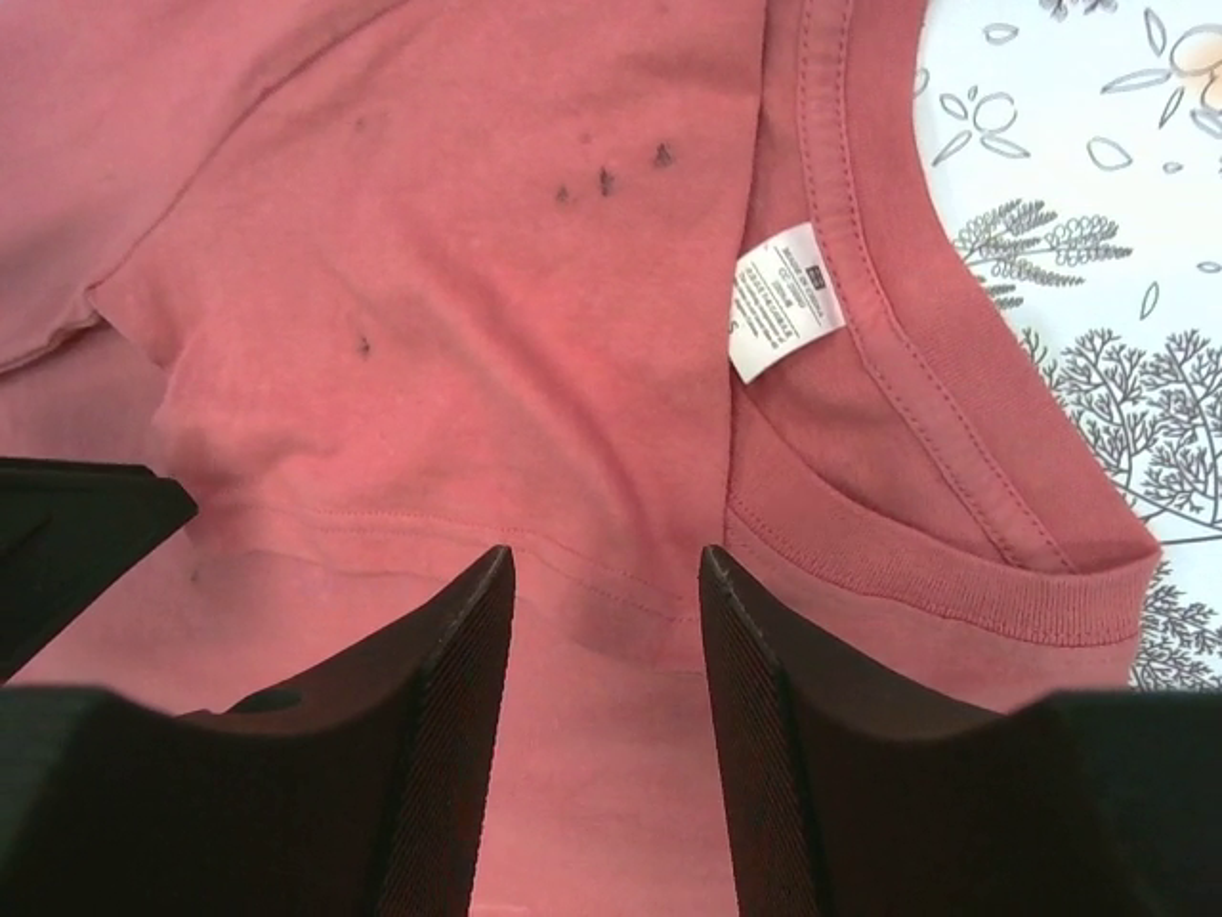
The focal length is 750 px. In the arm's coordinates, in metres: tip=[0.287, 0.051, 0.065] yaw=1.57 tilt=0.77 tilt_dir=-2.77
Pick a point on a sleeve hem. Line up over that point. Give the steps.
Sleeve hem: pixel (632, 583)
Spot straight below the gripper: (671, 511)
Offset right in the picture ~ -0.010 m
Offset up in the picture ~ -0.021 m
Picture right, in the arm's axes = (cos(yaw), sin(yaw)) = (cos(1.57), sin(1.57)) = (0.001, 1.000)
Picture up, in the arm's axes = (-sin(yaw), cos(yaw)) = (-1.000, 0.001)
Move = offset right * picture right + offset up * picture up = -0.010 * (0.001, 1.000) + (-0.021) * (-1.000, 0.001) = (0.021, -0.010) m
New position = tip + move = (0.287, 0.051) + (0.021, -0.010) = (0.308, 0.041) m
Length of the move = sqrt(0.021**2 + (-0.010)**2) = 0.023 m
Lined up before moving (within 0.02 m)? 0.023 >= 0.02, so no
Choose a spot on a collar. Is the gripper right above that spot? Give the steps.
Collar: pixel (919, 442)
Spot straight below the gripper: (671, 511)
Offset right in the picture ~ 0.059 m
Offset up in the picture ~ 0.020 m
Picture right, in the arm's axes = (cos(yaw), sin(yaw)) = (cos(1.57), sin(1.57)) = (0.001, 1.000)
Picture up, in the arm's axes = (-sin(yaw), cos(yaw)) = (-1.000, 0.001)
Move = offset right * picture right + offset up * picture up = 0.059 * (0.001, 1.000) + 0.020 * (-1.000, 0.001) = (-0.020, 0.059) m
New position = tip + move = (0.287, 0.051) + (-0.020, 0.059) = (0.267, 0.110) m
Length of the move = sqrt((-0.020)**2 + 0.059**2) = 0.062 m
Lined up (within 0.02 m)? 0.062 >= 0.02, so no
